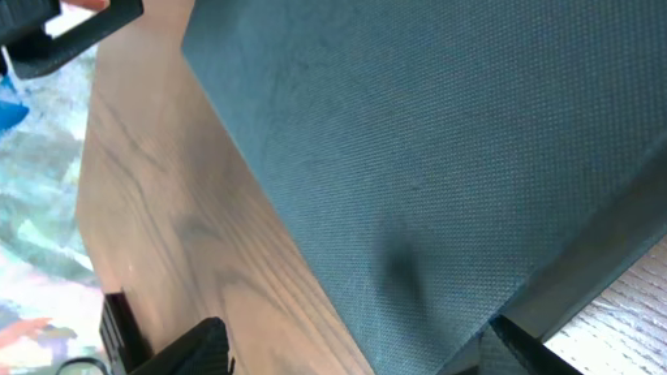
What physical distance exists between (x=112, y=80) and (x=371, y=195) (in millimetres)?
670

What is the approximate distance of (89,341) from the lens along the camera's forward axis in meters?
1.014

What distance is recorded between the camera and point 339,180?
4.93 inches

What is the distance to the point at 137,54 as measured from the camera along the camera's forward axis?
1.876ft

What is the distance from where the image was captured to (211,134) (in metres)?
0.382

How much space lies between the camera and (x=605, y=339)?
5.50 inches

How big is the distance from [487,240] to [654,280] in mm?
82

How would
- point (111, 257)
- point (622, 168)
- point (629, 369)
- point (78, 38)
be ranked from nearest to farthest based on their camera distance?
1. point (622, 168)
2. point (629, 369)
3. point (78, 38)
4. point (111, 257)

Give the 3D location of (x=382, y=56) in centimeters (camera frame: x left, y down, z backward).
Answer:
(-1.3, -3.5, -11.4)

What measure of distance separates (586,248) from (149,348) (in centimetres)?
50.2

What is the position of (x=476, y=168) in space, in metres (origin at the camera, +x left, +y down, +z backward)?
(-0.032, -0.004, -0.093)

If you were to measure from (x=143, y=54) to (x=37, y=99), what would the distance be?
360 millimetres

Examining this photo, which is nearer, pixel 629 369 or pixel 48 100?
pixel 629 369

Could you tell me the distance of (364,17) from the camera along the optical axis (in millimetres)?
119

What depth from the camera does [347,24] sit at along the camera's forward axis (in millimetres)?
124

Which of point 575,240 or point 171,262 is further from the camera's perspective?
point 171,262

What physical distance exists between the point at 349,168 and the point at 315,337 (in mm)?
167

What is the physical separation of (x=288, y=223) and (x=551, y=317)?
89 millimetres

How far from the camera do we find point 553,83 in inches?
3.19

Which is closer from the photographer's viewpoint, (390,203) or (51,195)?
(390,203)

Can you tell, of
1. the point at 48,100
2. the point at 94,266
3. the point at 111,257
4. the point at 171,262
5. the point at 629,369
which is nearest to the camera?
the point at 629,369

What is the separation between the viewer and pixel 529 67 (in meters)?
0.085

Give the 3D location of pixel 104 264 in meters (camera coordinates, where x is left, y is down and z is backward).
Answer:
(0.344, 0.117, -0.643)
